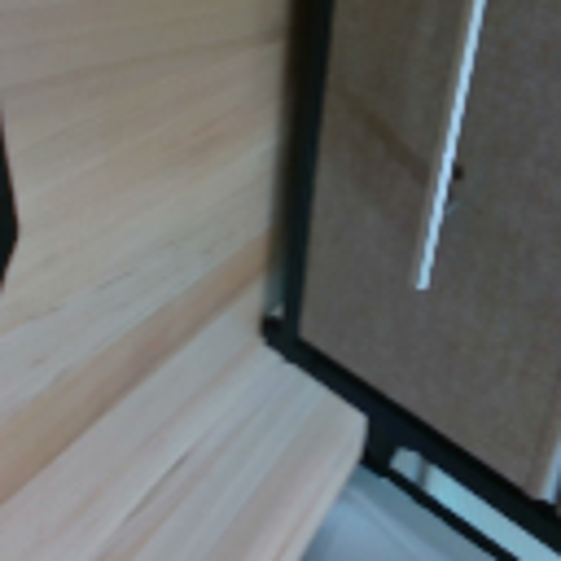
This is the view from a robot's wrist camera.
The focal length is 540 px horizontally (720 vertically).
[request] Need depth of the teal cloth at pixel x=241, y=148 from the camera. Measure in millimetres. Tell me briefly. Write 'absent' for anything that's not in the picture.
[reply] absent
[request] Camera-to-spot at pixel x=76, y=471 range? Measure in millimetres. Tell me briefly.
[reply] Its depth is about 303 millimetres.
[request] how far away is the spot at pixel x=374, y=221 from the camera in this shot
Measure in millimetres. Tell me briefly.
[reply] Roughly 377 millimetres.
